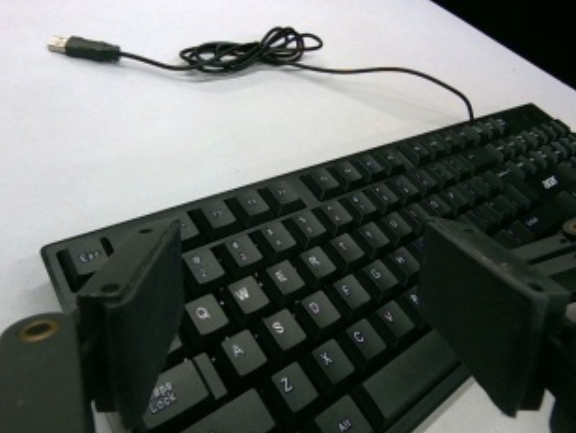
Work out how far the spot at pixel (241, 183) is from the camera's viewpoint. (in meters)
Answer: 0.23 m.
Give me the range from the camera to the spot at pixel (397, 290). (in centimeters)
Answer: 19 cm.
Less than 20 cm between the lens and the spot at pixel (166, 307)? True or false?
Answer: True.
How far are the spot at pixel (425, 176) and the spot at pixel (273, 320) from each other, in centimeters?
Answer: 15 cm.
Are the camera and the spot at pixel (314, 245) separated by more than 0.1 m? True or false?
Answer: True.
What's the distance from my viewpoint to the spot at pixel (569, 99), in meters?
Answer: 0.49 m.
